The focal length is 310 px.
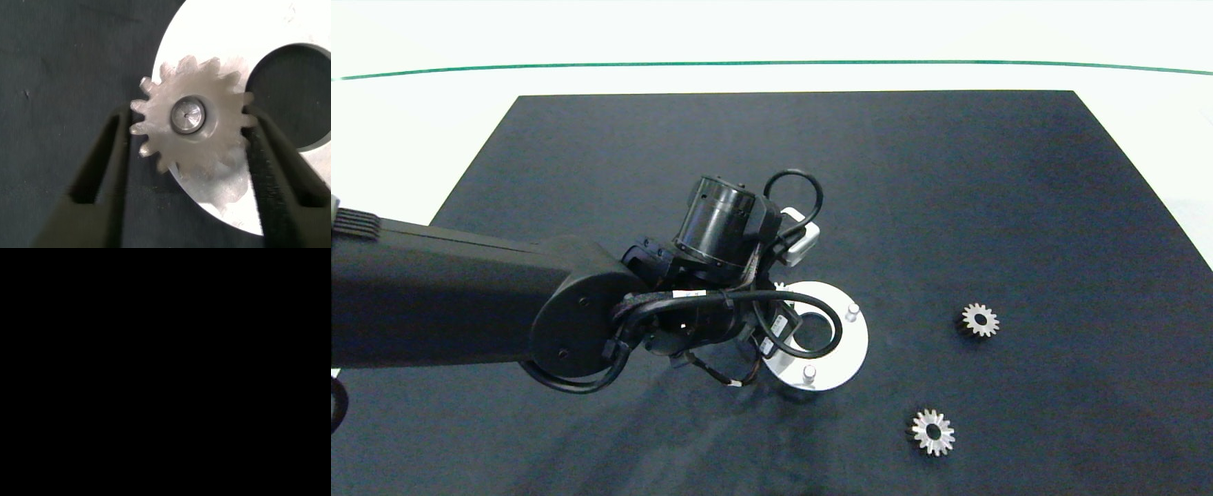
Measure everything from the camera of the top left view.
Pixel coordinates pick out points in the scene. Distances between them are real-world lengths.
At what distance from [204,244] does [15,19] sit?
146 mm

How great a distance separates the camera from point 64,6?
14.2 centimetres

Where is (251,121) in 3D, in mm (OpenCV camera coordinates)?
(31, -1, 113)

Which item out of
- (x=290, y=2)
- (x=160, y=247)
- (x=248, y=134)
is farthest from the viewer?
(x=160, y=247)

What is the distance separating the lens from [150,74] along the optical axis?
0.480ft

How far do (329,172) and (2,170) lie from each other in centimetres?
16.1

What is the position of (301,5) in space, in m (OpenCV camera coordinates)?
(0.061, -0.053, 0.137)

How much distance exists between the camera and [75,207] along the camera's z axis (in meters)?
0.07

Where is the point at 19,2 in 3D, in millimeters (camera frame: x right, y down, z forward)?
(-69, -57, 141)

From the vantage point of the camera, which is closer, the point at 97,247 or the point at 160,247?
the point at 97,247

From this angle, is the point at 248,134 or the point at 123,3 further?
the point at 123,3

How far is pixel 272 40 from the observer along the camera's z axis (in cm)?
13.9

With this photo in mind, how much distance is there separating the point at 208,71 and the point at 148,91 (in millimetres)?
23

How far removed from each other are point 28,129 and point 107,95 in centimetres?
4.3

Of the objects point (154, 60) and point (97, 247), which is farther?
point (154, 60)

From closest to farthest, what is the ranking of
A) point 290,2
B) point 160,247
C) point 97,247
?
point 97,247, point 290,2, point 160,247

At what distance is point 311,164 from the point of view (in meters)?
0.15

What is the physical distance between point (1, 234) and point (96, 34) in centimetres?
11.4

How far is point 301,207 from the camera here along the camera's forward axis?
0.08 meters

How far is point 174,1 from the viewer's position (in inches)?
5.58

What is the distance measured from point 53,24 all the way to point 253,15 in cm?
9.3

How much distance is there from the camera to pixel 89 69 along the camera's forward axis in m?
0.15

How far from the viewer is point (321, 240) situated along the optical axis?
70mm
